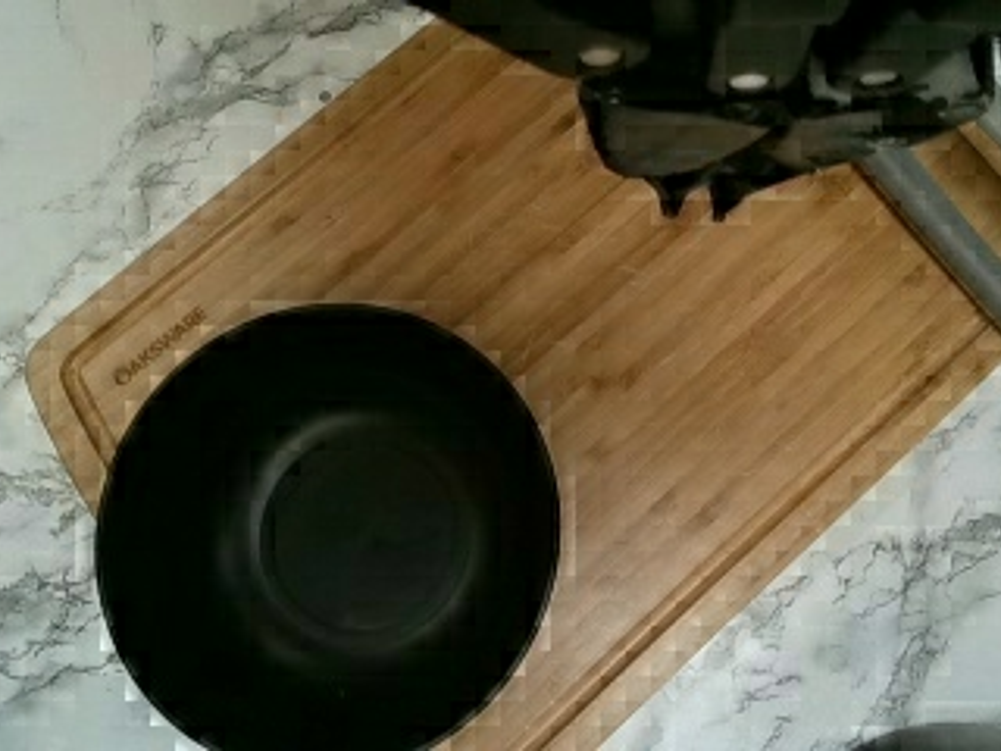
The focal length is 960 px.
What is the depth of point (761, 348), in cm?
42.3
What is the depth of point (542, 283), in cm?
43.5
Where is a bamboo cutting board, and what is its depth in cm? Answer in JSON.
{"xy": [724, 361], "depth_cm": 42.2}
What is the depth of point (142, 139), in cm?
47.5
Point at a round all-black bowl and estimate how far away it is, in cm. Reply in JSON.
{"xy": [326, 530], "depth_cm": 41.3}
